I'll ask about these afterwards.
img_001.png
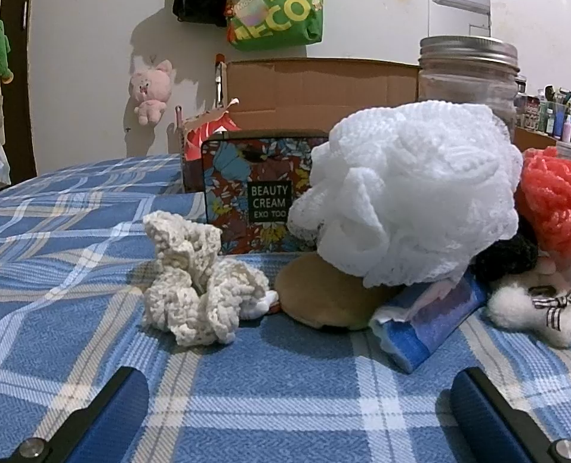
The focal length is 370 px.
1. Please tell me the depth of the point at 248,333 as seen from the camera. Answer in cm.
Its depth is about 13.5 centimeters.
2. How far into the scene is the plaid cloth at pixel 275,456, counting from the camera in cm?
The depth is 8.3 centimeters.
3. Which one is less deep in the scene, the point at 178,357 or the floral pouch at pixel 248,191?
Looks like the point at 178,357.
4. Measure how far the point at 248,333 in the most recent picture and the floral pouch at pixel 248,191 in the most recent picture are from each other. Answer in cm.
It comes to 7.8 centimeters.
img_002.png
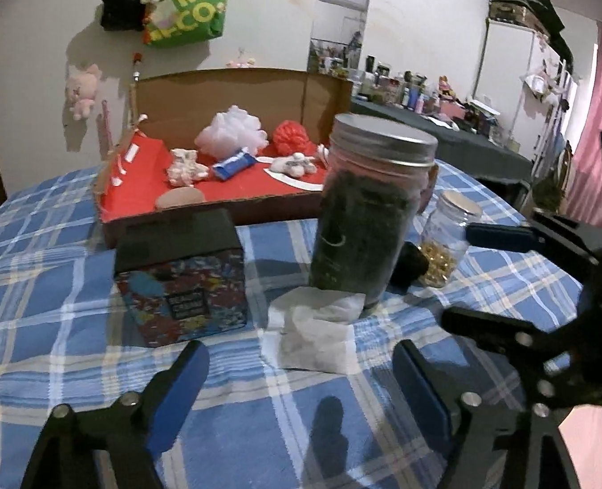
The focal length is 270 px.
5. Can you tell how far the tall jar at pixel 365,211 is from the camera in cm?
The depth is 13.6 centimeters.
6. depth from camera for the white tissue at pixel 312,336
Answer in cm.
The white tissue at pixel 312,336 sits about 15.5 centimeters away.
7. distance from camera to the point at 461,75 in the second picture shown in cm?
Close to 140.8 centimeters.
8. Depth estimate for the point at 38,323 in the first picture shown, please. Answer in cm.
Depth: 12.9 centimeters.
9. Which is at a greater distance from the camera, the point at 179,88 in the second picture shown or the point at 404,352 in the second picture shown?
Farther: the point at 179,88 in the second picture shown
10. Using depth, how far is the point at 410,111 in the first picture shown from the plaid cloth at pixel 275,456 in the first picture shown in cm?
It comes to 12.5 centimeters.
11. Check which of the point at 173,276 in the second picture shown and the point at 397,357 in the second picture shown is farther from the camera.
Probably the point at 173,276 in the second picture shown.
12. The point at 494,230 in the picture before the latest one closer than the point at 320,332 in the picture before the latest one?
Yes
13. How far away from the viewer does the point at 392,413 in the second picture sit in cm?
Roughly 12.8 centimeters.
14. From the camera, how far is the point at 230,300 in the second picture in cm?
Roughly 14.9 centimeters.
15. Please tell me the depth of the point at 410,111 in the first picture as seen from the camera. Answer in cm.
About 12.9 centimeters.
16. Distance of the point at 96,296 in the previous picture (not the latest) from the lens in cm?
It's roughly 15.4 centimeters from the lens.
